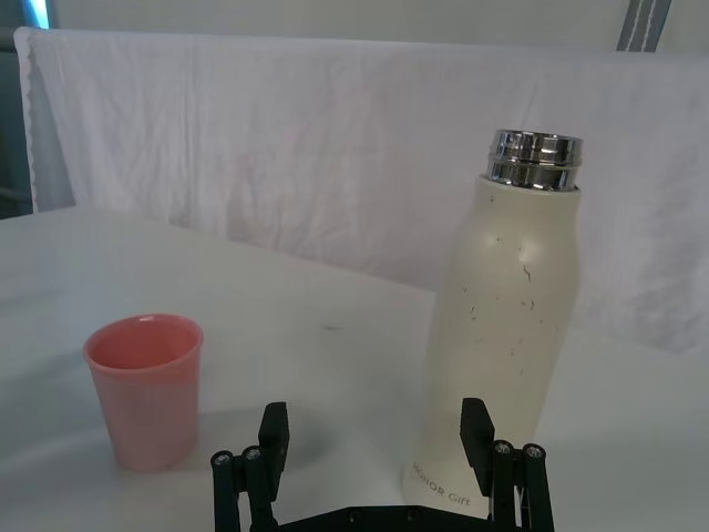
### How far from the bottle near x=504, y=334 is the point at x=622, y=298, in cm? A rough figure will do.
45 cm

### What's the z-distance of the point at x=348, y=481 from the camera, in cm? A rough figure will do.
29 cm

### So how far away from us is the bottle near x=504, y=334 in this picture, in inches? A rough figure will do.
8 in

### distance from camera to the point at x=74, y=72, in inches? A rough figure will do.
33 in

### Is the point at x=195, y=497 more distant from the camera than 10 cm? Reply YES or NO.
YES

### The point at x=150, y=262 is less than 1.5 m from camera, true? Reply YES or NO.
YES

